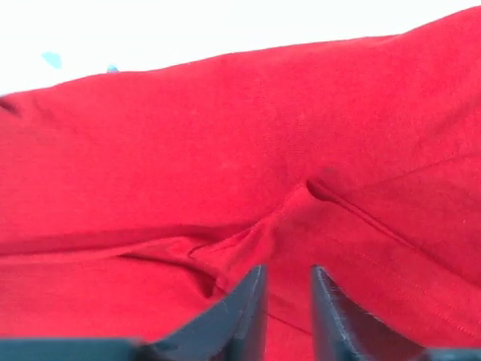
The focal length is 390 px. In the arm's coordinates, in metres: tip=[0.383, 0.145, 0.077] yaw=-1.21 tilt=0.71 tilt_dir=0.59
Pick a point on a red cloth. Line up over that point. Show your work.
Red cloth: pixel (419, 163)
Going straight down, the gripper lands at: (303, 250)
Gap right in the picture ≈ 0.051 m
Gap up in the picture ≈ 0.042 m
Picture right, in the arm's axes = (cos(yaw), sin(yaw)) = (cos(-1.21), sin(-1.21)) = (0.353, -0.936)
Picture up, in the arm's axes = (-sin(yaw), cos(yaw)) = (0.936, 0.353)
Move = gap right × picture right + gap up × picture up = 0.051 × (0.353, -0.936) + 0.042 × (0.936, 0.353) = (0.057, -0.033) m
New position = tip + move = (0.383, 0.145) + (0.057, -0.033) = (0.440, 0.112) m
Length of the move = √(0.057² + (-0.033)²) = 0.066 m
Lined up before moving (within 0.02 m)? 0.066 ≥ 0.02, so no
